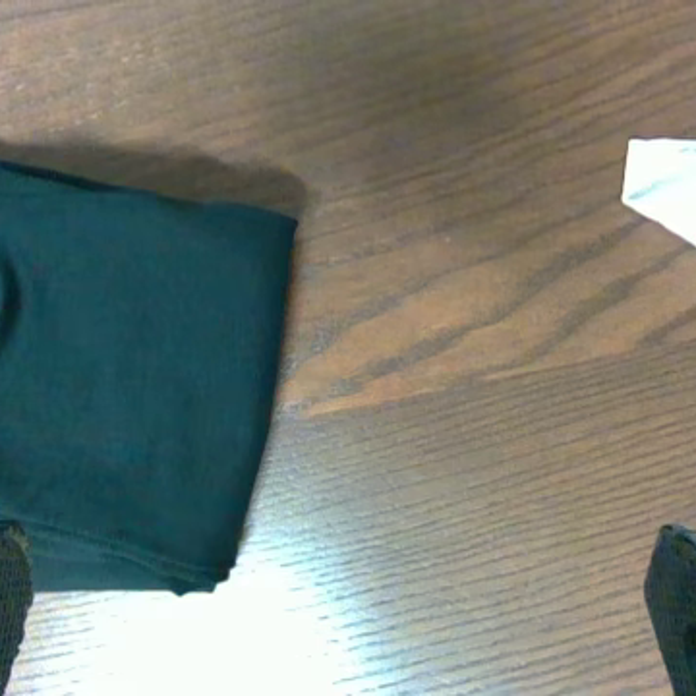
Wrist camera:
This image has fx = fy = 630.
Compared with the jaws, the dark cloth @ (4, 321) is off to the left.
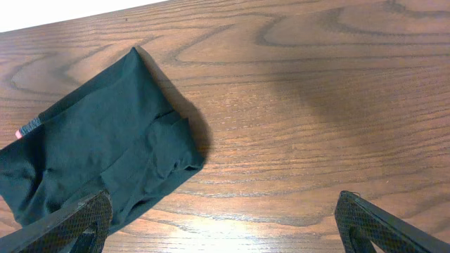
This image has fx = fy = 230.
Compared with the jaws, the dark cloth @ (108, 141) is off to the left.
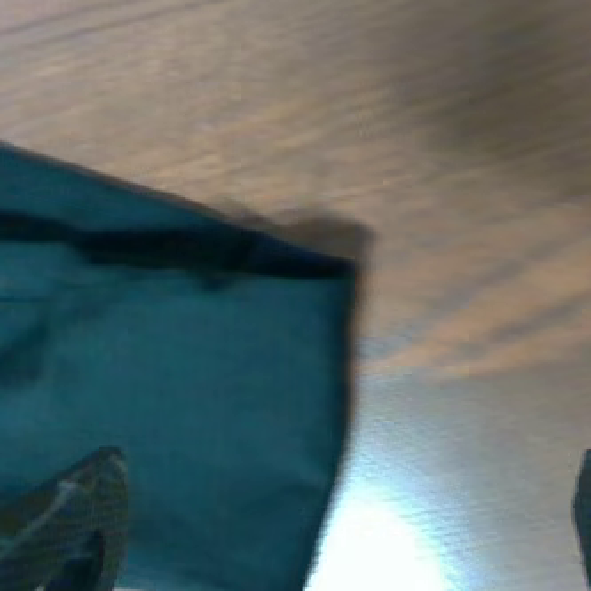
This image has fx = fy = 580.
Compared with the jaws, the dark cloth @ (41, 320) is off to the left.
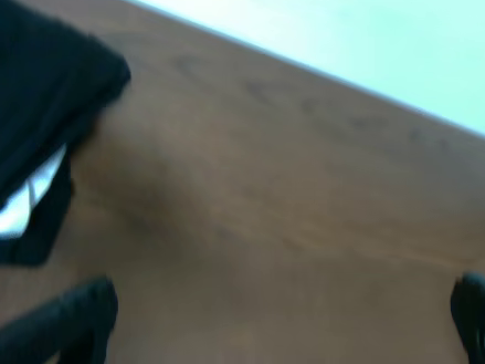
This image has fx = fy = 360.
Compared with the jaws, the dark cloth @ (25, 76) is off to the left.
